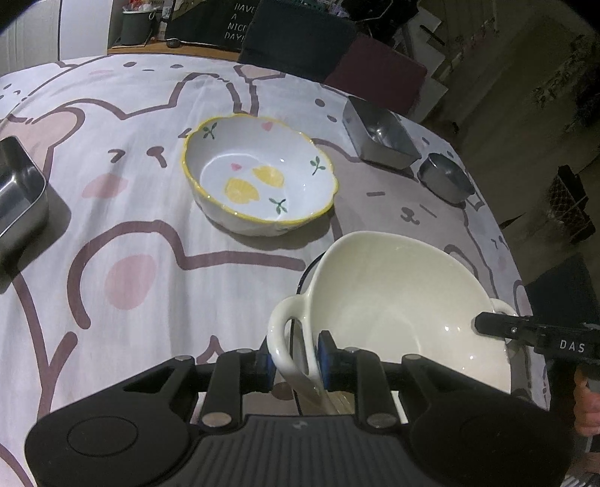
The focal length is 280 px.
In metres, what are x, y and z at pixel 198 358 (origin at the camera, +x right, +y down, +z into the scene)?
(-0.070, 0.059, 0.182)

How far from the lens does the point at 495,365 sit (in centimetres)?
17.3

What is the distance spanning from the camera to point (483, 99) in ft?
6.72

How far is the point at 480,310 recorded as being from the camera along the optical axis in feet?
0.64

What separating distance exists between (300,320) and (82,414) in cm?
11.4

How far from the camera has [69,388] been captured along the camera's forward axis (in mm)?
131

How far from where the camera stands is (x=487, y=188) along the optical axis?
217.1cm

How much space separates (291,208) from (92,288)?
19.3cm

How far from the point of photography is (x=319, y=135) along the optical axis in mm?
363

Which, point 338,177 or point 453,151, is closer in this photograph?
point 338,177

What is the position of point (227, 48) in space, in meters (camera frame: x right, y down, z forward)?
(-0.482, -1.527, 1.400)

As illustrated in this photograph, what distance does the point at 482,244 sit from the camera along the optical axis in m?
0.42

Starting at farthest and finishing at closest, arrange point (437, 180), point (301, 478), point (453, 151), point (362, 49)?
point (362, 49), point (453, 151), point (437, 180), point (301, 478)

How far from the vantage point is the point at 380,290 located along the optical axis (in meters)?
0.21

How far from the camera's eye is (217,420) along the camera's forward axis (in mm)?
60

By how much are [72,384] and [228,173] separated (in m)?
0.23

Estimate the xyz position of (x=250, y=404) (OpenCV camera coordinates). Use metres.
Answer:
(-0.033, 0.091, 0.180)

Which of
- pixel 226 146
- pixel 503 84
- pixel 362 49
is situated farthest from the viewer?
pixel 503 84

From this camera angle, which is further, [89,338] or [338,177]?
[338,177]

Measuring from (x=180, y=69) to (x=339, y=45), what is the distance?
0.77 metres

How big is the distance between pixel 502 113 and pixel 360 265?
300.9 cm

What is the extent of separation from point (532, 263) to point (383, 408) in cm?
251.0

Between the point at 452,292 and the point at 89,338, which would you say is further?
the point at 452,292
